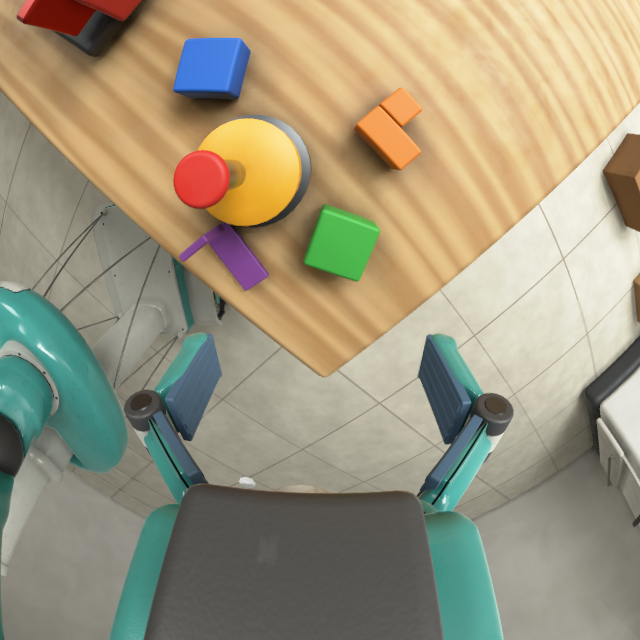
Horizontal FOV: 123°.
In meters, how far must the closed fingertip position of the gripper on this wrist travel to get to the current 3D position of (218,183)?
0.11

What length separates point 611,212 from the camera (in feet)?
2.99

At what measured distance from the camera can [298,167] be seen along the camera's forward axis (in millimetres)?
233

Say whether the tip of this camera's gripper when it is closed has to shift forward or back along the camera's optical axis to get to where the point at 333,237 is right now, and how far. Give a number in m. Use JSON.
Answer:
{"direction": "forward", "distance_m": 0.139}

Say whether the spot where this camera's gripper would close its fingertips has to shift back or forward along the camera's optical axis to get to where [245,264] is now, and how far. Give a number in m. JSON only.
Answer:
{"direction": "forward", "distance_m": 0.188}

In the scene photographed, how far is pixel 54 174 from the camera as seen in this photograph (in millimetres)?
902

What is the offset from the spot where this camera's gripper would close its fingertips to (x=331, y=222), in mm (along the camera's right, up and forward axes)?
(11, 107, 132)

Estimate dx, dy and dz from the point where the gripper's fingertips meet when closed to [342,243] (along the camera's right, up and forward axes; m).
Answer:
(0.022, 0.089, 0.142)

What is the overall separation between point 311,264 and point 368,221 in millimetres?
72

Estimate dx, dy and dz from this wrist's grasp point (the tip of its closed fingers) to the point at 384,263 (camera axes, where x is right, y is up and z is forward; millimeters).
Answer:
(73, 80, 192)

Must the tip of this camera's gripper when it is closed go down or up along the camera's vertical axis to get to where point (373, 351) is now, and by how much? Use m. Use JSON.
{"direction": "down", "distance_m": 0.128}

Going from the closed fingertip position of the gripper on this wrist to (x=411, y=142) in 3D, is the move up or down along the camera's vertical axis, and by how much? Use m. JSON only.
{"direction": "up", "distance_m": 0.178}

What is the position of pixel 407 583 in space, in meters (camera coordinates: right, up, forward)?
(0.009, -0.027, 0.022)

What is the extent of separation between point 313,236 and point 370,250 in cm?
5.6

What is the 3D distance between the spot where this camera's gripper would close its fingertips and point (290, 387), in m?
1.38

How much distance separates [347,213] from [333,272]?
61 mm

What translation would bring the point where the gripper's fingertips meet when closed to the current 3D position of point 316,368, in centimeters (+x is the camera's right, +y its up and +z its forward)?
(-0.4, -5.0, 26.9)

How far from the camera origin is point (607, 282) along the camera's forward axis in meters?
1.10

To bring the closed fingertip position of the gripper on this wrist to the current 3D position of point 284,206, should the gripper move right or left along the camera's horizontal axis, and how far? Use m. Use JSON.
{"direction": "left", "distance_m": 0.031}

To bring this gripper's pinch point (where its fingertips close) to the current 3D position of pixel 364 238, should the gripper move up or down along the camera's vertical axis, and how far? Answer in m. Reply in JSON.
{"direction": "up", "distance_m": 0.094}
